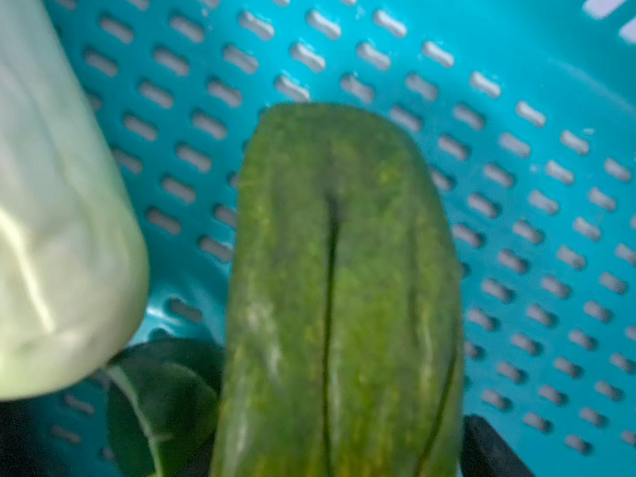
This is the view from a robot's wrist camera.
Query: Find the depth of the dark green leaf at <156, 409>. I need it in centimeters. Number only.
Result: 8.2
Query: What distance is there between the surface at <224, 404> and the dark green leaf at <156, 409>, in centimeters? Number only.
Result: 2.6
Query: Is it more than 20 centimetres from the camera to the surface at <551, 66>?
Result: no
Query: Which has the larger distance to the camera, the surface at <112, 18> or the surface at <428, 445>?
Result: surface at <112, 18>
Query: Please tell me the depth of the surface at <224, 404> as seen from the camera. I need it in centimeters. Number only.
Result: 6.6
Query: How far into the scene is the surface at <463, 106>, counting from the camera, in centimeters? Number only.
Result: 9.4
